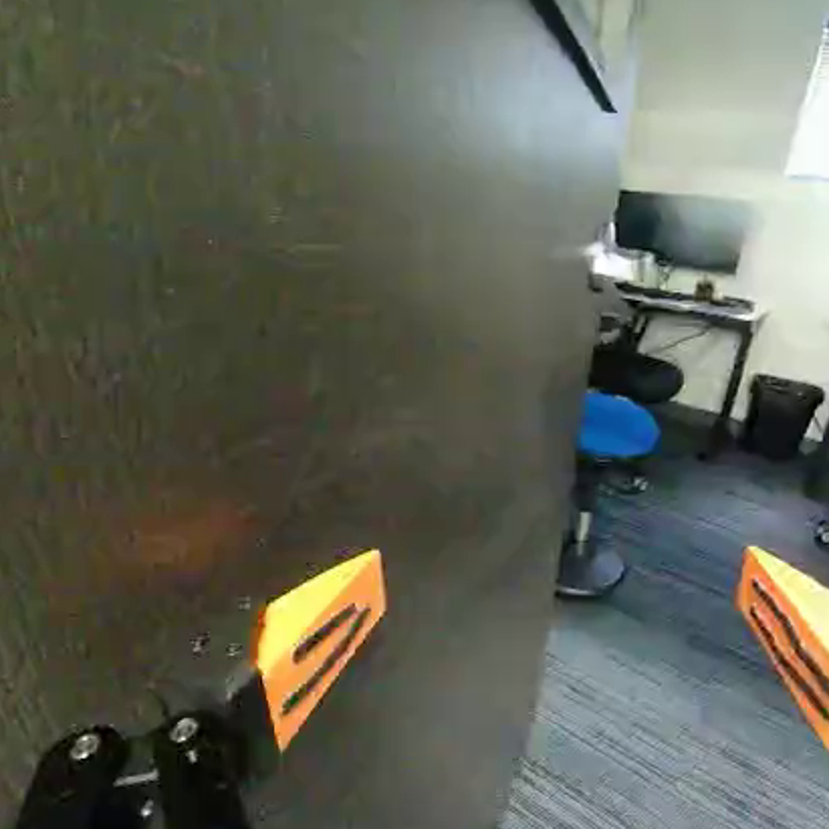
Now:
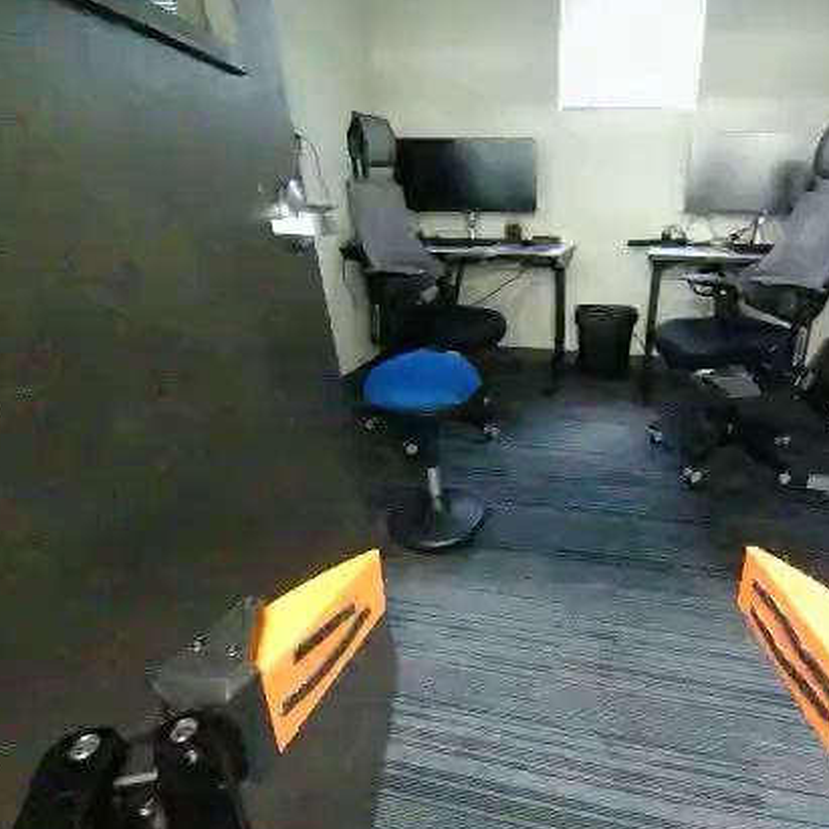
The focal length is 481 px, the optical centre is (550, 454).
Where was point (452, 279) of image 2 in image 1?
[638, 326]
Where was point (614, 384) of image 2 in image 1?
[779, 465]
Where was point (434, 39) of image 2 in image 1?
[673, 102]
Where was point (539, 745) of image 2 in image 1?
out of view
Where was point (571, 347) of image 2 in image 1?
[739, 417]
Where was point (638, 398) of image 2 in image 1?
[805, 488]
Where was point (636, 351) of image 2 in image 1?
[812, 436]
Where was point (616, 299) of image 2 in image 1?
[802, 376]
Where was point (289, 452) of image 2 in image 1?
[526, 498]
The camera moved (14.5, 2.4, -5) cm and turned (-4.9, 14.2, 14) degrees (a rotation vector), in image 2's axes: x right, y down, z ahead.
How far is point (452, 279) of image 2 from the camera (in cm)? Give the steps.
Same point in image 1: (638, 326)
Lens distortion: small
With the camera's turn undone = (638, 326) rotated by (4.9, -14.2, -14) degrees = (480, 279)
Parallax in x = 480 − 452 = 28 px
Pixels from centre = 480 − 550 = -70 px
Depth = (focal length × move right − pixels from centre × move ahead) / parallax = (481 × 14.5 − (-70) × (-5)) / 28 = (6974.5 − 350) / 28 = 6624.5 / 28 = 236.6 cm
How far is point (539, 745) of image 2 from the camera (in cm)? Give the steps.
Same point in image 1: out of view, so can't triangulate
Depth ≈ 101.0 cm
